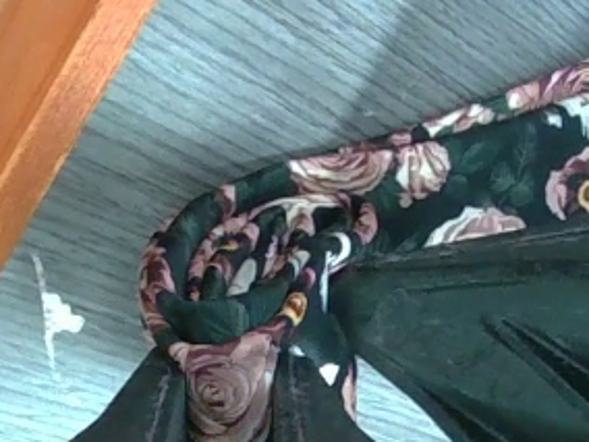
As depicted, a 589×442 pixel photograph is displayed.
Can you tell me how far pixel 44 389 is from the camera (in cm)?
18.3

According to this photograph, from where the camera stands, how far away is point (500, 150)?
0.671ft

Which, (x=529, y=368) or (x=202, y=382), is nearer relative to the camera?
(x=202, y=382)

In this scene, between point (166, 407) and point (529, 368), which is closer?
point (166, 407)

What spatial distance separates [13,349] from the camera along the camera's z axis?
0.579ft

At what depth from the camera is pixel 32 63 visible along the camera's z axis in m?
0.13

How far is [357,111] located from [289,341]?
0.206 ft

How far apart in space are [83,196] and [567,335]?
3.62 inches

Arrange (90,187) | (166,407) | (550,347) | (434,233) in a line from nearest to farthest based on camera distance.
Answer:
(166,407), (550,347), (90,187), (434,233)

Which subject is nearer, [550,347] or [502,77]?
[550,347]

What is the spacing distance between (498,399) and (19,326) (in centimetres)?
9.3

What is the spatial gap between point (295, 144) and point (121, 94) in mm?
40

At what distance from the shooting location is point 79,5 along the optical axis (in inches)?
4.71

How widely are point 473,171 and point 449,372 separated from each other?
5.5cm

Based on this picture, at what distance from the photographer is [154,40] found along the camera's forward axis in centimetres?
16.9

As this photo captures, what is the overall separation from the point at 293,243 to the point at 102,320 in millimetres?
43

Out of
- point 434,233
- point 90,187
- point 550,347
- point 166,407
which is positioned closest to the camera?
point 166,407

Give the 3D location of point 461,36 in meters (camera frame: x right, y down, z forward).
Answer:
(0.036, -0.040, 0.202)

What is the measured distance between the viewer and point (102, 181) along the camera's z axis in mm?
174

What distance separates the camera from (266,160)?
0.622 feet

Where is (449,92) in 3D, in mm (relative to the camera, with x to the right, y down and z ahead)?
(34, -29, 205)

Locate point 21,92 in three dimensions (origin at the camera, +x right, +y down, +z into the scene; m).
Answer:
(-0.038, -0.018, 0.123)

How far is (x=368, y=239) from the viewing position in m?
0.19
